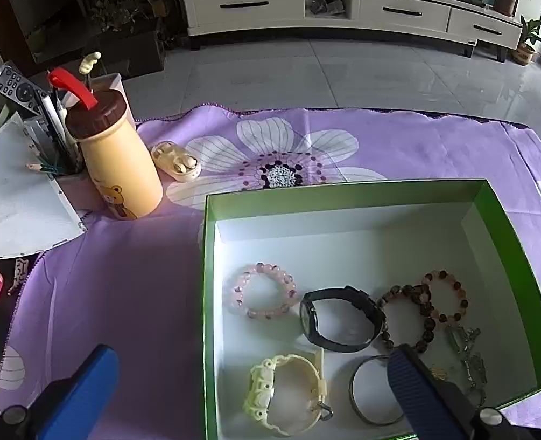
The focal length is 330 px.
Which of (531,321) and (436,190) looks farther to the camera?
(436,190)

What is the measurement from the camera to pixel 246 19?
4.836 feet

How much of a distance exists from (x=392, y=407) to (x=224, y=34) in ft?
5.91

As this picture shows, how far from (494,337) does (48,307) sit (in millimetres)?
460

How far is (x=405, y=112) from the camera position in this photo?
18.39 inches

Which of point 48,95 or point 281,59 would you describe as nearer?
point 48,95

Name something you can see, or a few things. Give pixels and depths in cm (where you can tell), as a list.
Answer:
- earbud case [176,161]: 38.5 cm
- black watch [341,317]: 27.9 cm
- cream watch [287,394]: 23.8 cm
- yellow bottle [114,164]: 29.7 cm
- pink bead bracelet [264,290]
- green box [515,255]: 23.9 cm

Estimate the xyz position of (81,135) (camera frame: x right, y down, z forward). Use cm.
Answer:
(-17.1, -8.2, 26.2)

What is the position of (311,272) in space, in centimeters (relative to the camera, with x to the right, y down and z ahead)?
(3.9, 4.9, 30.7)

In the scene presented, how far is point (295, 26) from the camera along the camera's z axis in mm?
1531

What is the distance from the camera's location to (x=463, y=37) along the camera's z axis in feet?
4.97

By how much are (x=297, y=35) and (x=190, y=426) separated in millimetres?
1819

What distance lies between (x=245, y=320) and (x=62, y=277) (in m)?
0.21

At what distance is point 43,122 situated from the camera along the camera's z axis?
0.31 meters

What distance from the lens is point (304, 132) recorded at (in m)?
0.44

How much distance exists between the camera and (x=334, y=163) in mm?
394

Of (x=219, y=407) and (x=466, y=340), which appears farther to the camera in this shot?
(x=466, y=340)

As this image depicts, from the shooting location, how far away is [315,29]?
1569mm
